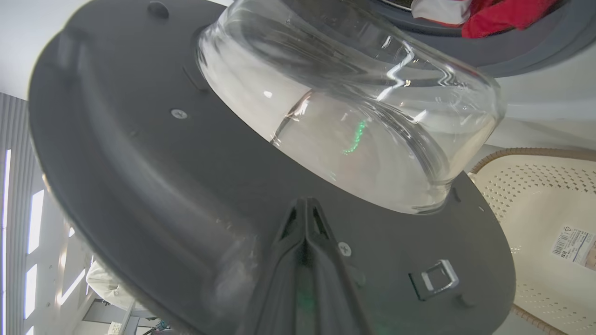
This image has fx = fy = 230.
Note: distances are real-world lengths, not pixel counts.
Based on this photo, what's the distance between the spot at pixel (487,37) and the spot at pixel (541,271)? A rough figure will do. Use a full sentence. The distance from the spot at pixel (487,37) to the spot at pixel (541,271) is 41 centimetres.
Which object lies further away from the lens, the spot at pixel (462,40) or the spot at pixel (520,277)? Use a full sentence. As for the spot at pixel (462,40) and the spot at pixel (520,277), the farther away is the spot at pixel (520,277).
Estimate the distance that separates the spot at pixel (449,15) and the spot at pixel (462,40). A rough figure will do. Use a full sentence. A straight line from the spot at pixel (449,15) to the spot at pixel (462,40) would be 4 centimetres long.
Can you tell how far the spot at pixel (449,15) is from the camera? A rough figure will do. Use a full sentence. Along the camera's viewing axis, the spot at pixel (449,15) is 30 centimetres out.
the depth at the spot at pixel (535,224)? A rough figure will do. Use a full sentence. The z-distance from the camera to the spot at pixel (535,224) is 40 centimetres.
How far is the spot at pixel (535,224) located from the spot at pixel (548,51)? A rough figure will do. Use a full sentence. The direct distance between the spot at pixel (535,224) and the spot at pixel (548,51) works out to 34 centimetres.
